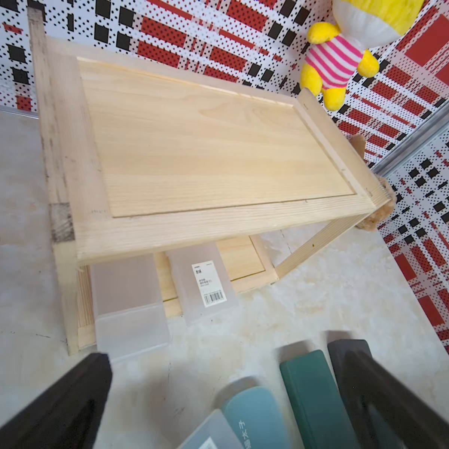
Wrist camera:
Input: The white barcode label at (205, 270) sits on which side of the fingers, left or right? Tell me briefly.
Output: Looks like left.
Input: How far ahead along the tool axis is the white barcode label at (205, 270) from the TCP? Tell me briefly.
Output: About 21.5 centimetres along the axis.
